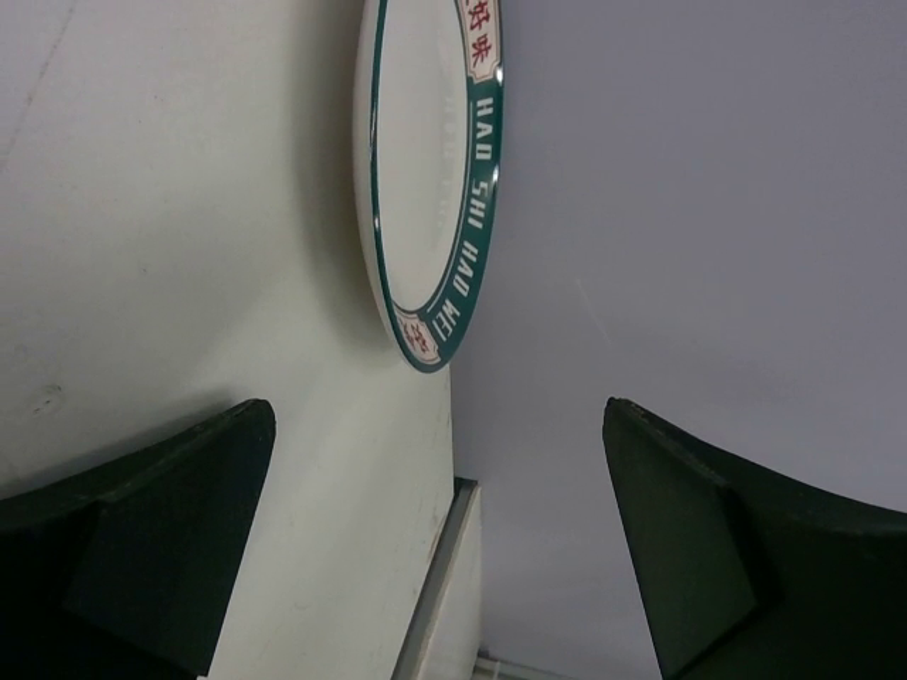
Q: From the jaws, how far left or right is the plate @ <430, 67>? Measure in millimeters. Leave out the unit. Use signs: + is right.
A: -6
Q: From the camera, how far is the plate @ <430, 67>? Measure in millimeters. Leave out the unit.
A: 236
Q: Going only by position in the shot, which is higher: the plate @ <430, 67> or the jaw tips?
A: the plate @ <430, 67>
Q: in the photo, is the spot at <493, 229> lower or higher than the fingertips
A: higher
